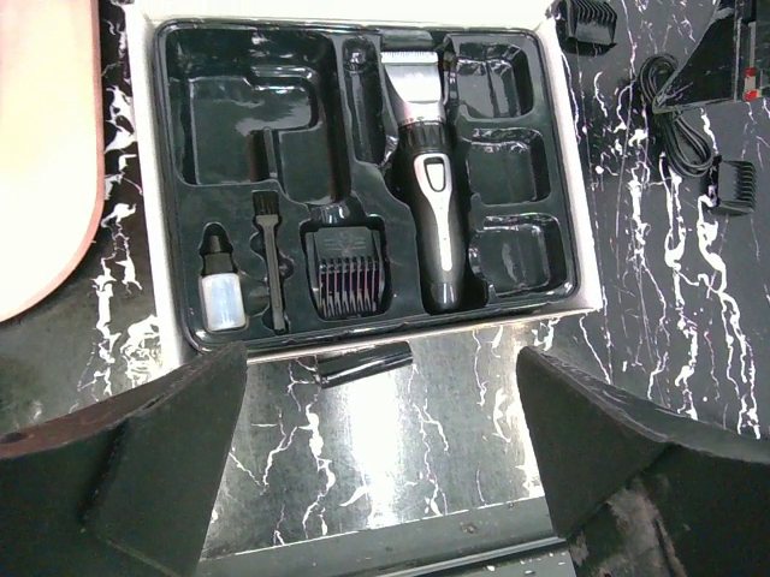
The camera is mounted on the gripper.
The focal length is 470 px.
> What's the lateral misalignment of the box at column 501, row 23 relative to the jaws?
Right 0.079 meters
> What's the approach distance from the fingertips to the box?
0.269 meters
